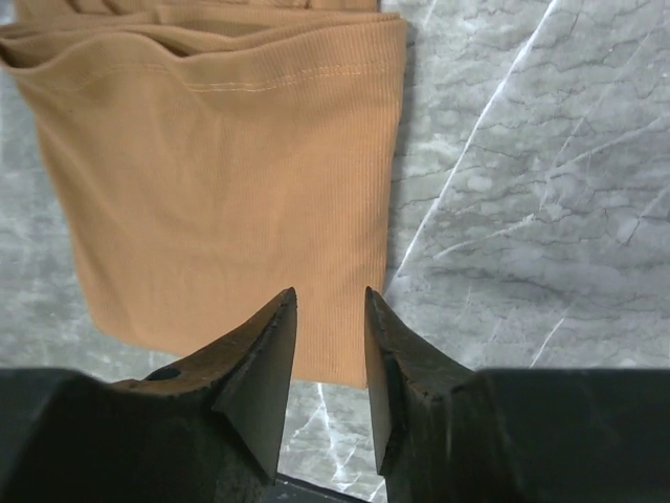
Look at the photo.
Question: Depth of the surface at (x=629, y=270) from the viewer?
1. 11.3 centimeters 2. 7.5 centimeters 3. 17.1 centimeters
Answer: 3

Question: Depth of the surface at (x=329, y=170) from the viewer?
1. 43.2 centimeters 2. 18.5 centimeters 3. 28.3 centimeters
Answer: 2

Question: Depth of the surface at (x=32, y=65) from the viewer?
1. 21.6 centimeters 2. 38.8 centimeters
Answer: 1

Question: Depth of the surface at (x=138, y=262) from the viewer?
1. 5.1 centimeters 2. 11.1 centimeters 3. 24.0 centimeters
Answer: 3

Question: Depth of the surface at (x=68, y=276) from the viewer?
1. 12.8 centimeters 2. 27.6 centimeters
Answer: 2

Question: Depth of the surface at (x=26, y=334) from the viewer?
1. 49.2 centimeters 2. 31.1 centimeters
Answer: 2

